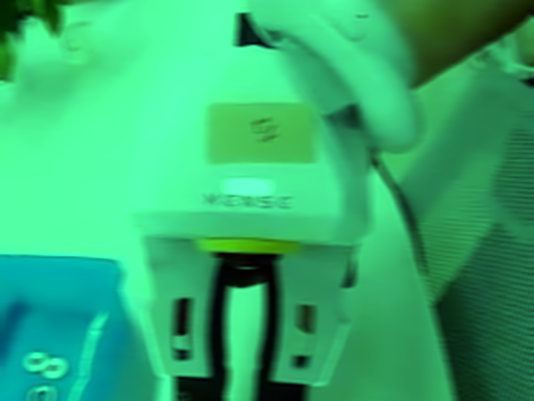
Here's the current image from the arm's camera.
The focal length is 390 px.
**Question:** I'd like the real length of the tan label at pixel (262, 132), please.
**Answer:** 2.5 centimeters

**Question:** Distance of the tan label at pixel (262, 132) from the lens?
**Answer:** 8.7 centimeters

